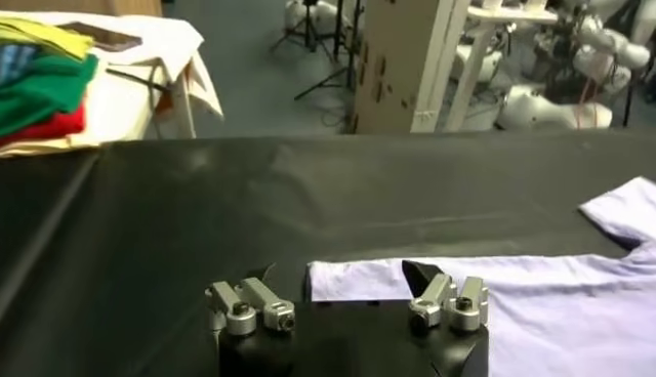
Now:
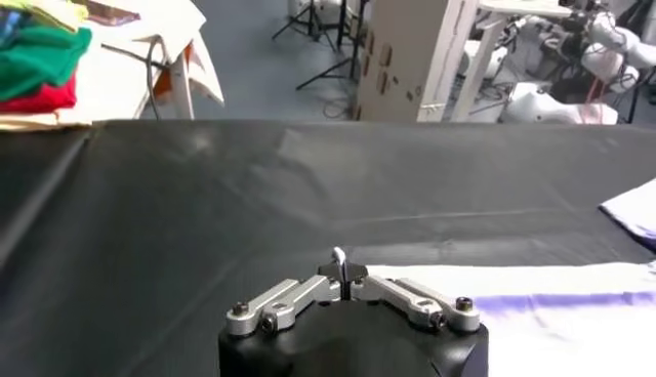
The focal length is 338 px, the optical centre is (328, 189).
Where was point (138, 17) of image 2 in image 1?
[141, 42]
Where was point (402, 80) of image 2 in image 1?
[396, 89]
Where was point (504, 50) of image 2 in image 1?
[498, 54]
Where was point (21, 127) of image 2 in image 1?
[36, 151]
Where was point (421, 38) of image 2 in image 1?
[413, 48]
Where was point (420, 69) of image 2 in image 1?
[413, 77]
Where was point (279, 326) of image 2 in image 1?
moved
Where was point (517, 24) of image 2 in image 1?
[508, 28]
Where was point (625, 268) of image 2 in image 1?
[595, 262]
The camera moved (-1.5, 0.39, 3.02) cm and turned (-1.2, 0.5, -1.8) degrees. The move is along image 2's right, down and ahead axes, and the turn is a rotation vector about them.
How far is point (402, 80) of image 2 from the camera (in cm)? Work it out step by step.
In image 1: (396, 89)
Lens distortion: small
With the camera's turn undone = (396, 89) rotated by (1.2, -0.5, 1.8) degrees = (397, 84)
Disparity in x = 397 − 402 = -5 px, too small to triangulate
Estimated depth ≈ 139.5 cm
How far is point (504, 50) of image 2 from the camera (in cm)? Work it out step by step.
In image 1: (498, 54)
Lens distortion: small
With the camera's turn undone = (498, 54) rotated by (1.2, -0.5, 1.8) degrees = (500, 52)
Disparity in x = 500 − 504 = -4 px, too small to triangulate
Estimated depth ≈ 273.1 cm
